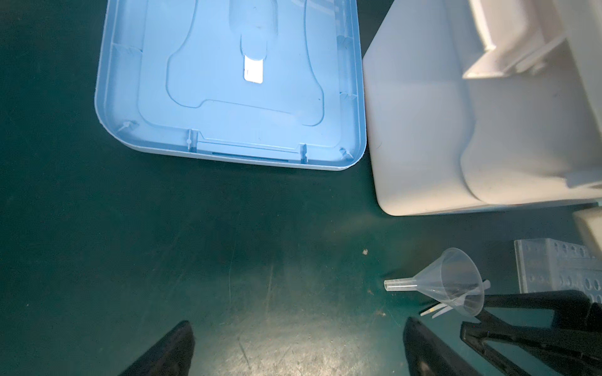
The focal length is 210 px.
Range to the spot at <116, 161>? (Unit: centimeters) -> Roughly 17.1 cm.
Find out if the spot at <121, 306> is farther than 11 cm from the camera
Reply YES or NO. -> YES.
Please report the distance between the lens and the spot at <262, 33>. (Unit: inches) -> Roughly 8.9 in.
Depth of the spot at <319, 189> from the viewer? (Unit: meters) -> Roughly 0.218 m.
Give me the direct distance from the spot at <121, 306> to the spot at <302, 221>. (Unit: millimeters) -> Roughly 154 mm.
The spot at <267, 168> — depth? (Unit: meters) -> Roughly 0.206 m.
